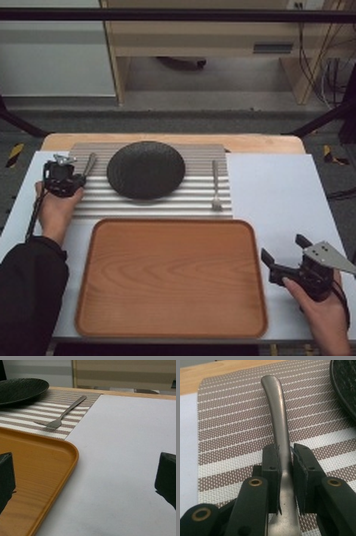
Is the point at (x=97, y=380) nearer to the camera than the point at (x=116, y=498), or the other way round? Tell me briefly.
The point at (x=116, y=498) is nearer.
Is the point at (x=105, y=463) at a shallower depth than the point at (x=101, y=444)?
yes
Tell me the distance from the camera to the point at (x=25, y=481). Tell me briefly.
0.176 metres.
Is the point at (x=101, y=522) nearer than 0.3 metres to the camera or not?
yes
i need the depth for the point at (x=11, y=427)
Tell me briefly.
The camera is 0.280 metres from the point at (x=11, y=427).
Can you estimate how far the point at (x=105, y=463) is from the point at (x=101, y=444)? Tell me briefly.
approx 0.040 metres
